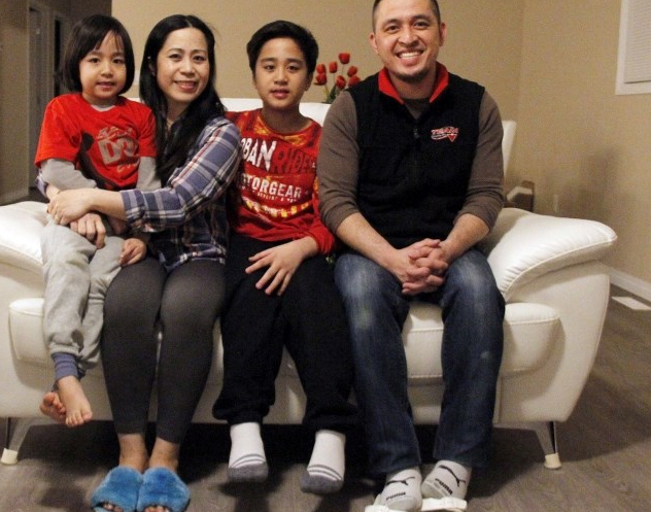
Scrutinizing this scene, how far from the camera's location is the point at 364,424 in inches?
63.5

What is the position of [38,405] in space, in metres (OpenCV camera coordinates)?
(-0.64, 0.33, 1.73)

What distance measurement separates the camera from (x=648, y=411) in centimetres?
228

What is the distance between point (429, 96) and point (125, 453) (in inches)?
42.2

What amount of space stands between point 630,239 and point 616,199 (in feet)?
0.78

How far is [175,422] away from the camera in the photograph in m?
1.61

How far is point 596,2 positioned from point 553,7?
58 cm

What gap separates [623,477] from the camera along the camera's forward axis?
72.0 inches

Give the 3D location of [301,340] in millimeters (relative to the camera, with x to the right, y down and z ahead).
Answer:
(-50, 174, 1620)

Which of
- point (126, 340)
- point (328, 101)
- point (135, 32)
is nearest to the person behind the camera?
point (126, 340)

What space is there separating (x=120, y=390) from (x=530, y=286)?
916 millimetres

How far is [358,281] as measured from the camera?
1.67 meters

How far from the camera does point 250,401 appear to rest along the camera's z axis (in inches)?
62.2

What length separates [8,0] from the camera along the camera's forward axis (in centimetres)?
734

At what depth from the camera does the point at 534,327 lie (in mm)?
1709

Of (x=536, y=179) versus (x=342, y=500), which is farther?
(x=536, y=179)

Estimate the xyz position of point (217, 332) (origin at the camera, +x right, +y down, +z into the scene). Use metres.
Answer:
(-0.23, 0.16, 1.67)

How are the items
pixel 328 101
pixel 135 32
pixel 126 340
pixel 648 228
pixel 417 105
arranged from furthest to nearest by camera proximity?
pixel 135 32
pixel 648 228
pixel 328 101
pixel 417 105
pixel 126 340

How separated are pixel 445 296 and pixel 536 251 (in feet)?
0.75

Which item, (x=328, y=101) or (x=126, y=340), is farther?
(x=328, y=101)

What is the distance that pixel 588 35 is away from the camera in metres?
4.45

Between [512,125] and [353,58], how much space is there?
3.04 meters

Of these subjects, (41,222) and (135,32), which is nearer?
(41,222)
